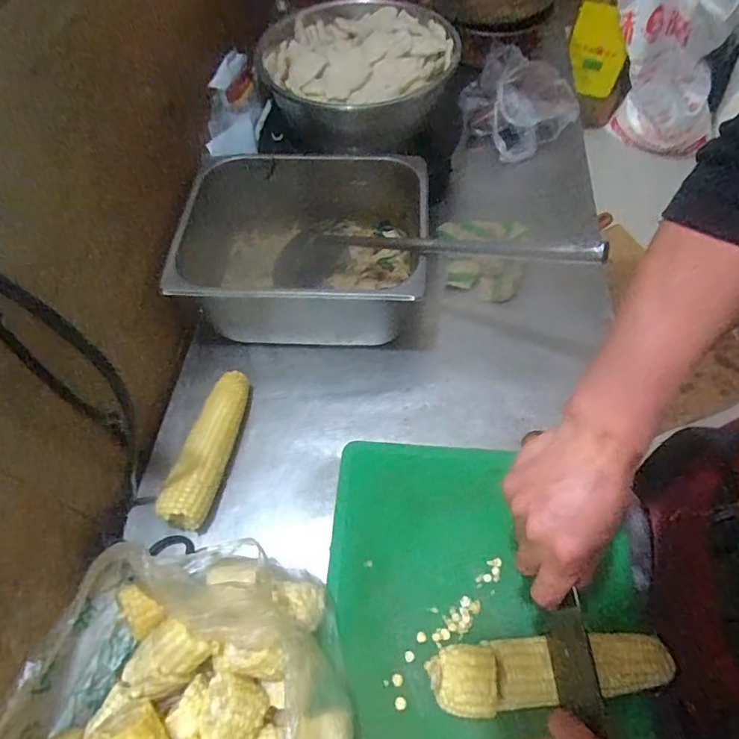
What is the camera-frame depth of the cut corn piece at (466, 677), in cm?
47.5
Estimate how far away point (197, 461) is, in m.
0.61
